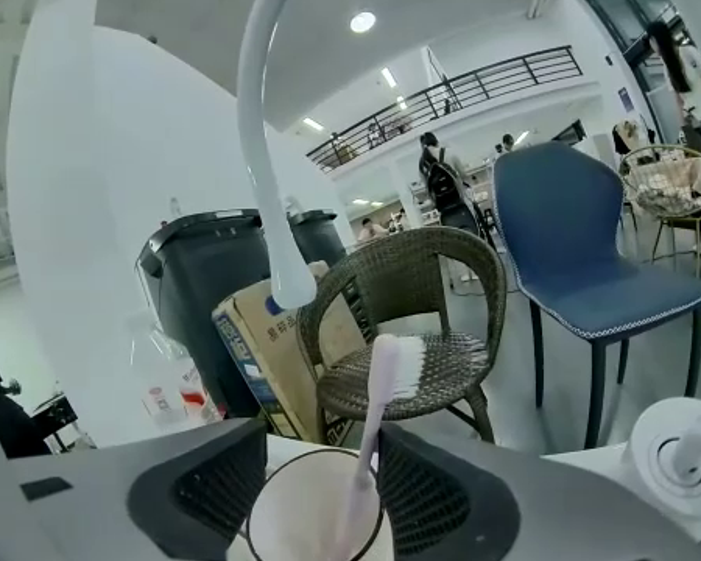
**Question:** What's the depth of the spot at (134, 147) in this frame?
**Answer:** 105.0 centimetres

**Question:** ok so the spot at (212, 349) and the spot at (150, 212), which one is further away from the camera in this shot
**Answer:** the spot at (150, 212)

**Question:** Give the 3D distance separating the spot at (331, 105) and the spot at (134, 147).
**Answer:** 468.3 centimetres

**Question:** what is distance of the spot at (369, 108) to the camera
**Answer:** 502.2 centimetres

